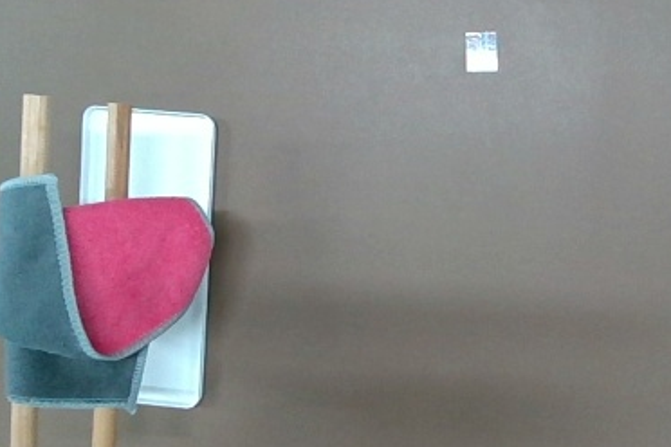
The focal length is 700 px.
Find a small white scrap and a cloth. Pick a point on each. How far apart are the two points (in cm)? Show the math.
Small white scrap: at (480, 53), depth ~ 55.2 cm
Cloth: at (96, 278), depth ~ 45.0 cm
Gap across the image ~ 30.5 cm
Depth gap = 55.2 - 45.0 = 10.2 cm
Distance = sqrt(gap across the image**2 + depth gap**2) = sqrt(30.5**2 + 10.2**2) = 32.2 cm
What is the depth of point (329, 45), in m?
0.556
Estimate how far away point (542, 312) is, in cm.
56.5
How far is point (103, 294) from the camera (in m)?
0.453
